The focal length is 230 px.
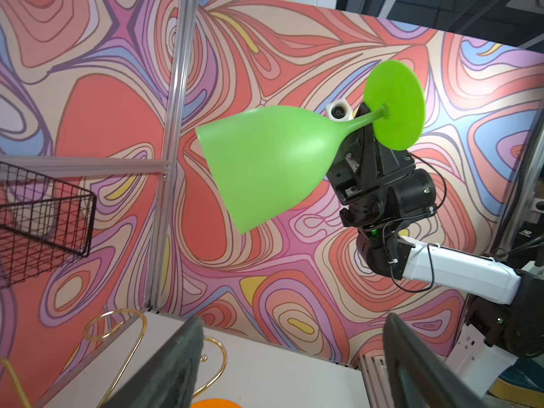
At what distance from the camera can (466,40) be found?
559 mm

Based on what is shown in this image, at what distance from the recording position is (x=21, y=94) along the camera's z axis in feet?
1.269

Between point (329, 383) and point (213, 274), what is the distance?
1.527 ft

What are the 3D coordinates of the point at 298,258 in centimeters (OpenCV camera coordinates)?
(8.6, 16.5, 72.8)

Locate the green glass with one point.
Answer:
(269, 165)

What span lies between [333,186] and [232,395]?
55.4cm

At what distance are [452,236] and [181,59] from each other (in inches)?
37.04

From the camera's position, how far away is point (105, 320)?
0.661 meters

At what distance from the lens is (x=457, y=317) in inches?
26.94

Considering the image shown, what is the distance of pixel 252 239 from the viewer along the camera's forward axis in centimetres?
75.0

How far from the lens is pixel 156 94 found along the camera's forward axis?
658 millimetres

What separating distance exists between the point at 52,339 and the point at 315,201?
0.682 m

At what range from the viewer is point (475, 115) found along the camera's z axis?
586 mm

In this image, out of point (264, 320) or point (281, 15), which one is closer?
point (281, 15)

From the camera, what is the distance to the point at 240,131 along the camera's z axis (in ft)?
0.529

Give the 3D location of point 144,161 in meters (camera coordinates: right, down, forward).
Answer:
(-0.346, -0.109, 0.644)

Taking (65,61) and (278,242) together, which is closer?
(65,61)

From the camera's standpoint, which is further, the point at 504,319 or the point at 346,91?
the point at 346,91
